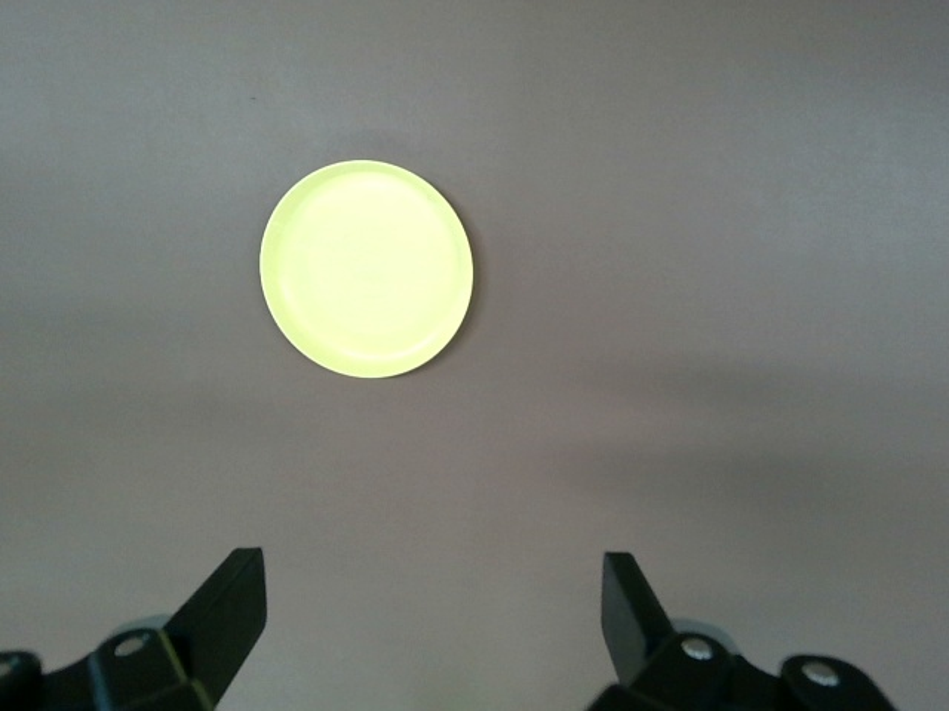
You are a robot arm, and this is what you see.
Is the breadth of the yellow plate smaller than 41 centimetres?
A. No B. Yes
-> B
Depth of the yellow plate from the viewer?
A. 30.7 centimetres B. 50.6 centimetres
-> B
